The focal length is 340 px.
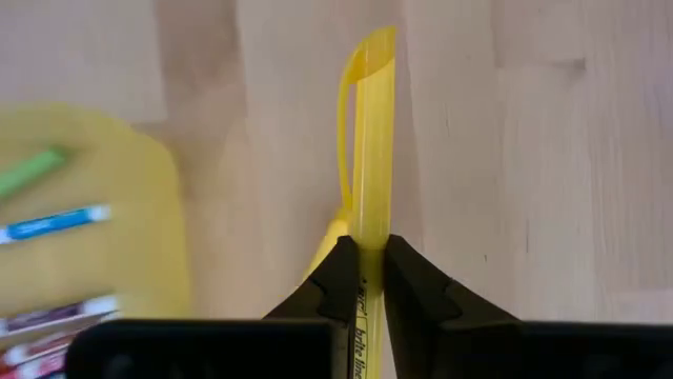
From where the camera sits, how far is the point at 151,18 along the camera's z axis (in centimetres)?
19.5

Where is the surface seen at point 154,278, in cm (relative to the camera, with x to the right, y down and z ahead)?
(-11.0, 5.1, 20.1)

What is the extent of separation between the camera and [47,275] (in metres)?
0.205

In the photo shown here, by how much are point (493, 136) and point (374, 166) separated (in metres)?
0.119

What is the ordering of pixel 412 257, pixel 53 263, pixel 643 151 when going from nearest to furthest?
pixel 412 257, pixel 643 151, pixel 53 263

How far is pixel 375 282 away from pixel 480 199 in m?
0.118

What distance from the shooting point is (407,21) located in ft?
0.608

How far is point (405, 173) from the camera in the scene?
0.626ft

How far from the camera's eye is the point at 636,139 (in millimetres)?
181

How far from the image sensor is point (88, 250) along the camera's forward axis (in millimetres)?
203

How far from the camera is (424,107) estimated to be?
18.8 cm

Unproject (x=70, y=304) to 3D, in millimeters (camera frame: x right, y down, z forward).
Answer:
(-159, 66, 199)

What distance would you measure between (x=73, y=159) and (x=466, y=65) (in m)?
0.233

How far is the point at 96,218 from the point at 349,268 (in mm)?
183

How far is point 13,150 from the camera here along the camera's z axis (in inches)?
7.89

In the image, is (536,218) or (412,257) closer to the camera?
(412,257)

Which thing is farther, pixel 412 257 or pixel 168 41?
pixel 168 41

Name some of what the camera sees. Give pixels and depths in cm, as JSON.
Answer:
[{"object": "yellow tray", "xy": [137, 237], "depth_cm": 20.0}]
